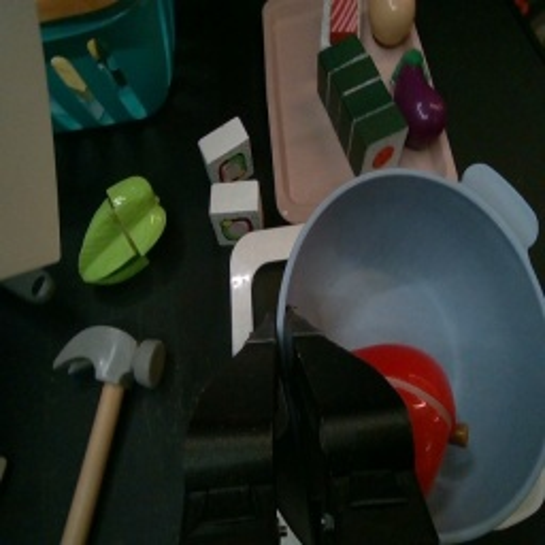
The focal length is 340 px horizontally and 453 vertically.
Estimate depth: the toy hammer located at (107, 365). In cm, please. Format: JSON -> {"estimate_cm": 22.9}
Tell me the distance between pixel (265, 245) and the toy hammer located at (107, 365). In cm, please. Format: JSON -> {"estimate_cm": 12.6}
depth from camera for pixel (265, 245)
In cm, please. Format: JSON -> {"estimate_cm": 24.0}
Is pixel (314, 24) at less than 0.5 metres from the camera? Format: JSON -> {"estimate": true}
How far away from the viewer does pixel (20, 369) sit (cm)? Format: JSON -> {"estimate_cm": 25.9}
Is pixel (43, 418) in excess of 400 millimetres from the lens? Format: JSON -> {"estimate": false}
